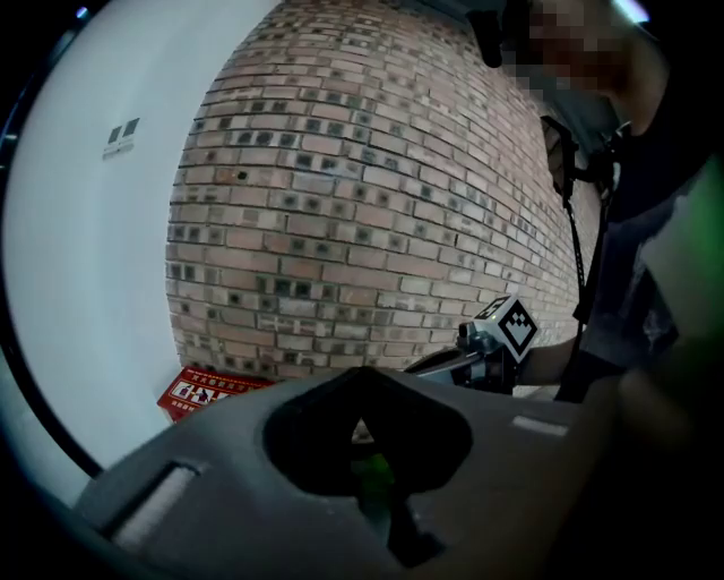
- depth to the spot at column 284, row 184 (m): 0.411
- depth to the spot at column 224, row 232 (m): 0.403
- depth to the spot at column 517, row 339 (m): 0.156
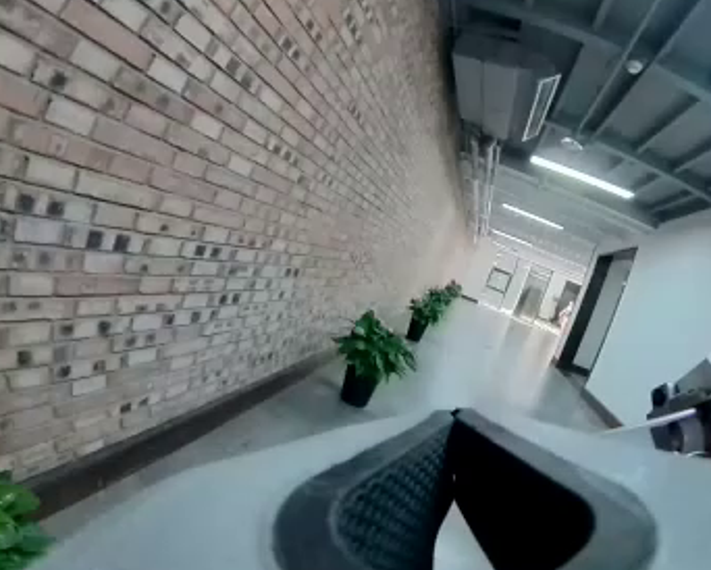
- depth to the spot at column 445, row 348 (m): 3.730
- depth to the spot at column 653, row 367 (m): 2.222
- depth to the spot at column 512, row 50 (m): 1.660
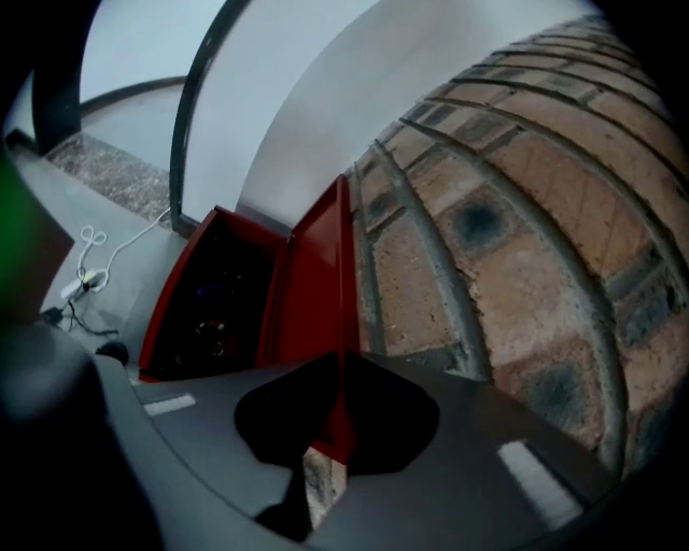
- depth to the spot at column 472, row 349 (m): 0.064
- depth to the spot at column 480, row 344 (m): 0.061
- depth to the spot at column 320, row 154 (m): 0.289
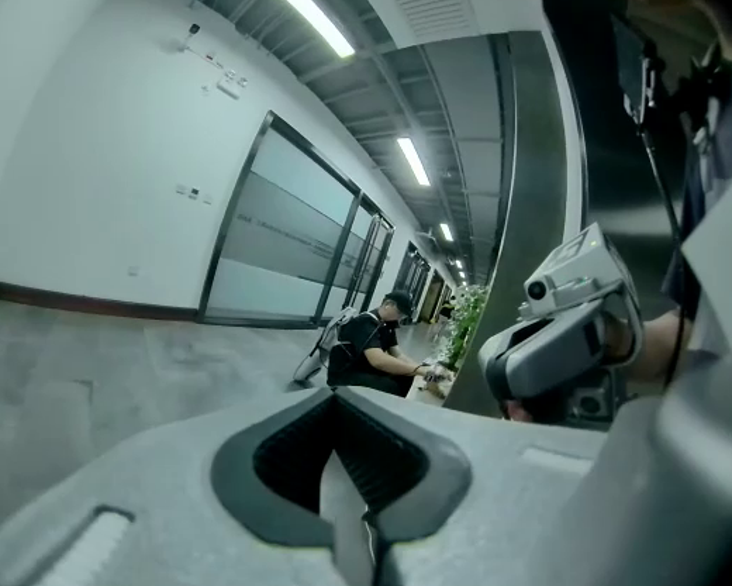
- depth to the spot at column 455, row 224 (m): 4.903
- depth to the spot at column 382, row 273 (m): 4.720
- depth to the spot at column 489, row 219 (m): 3.785
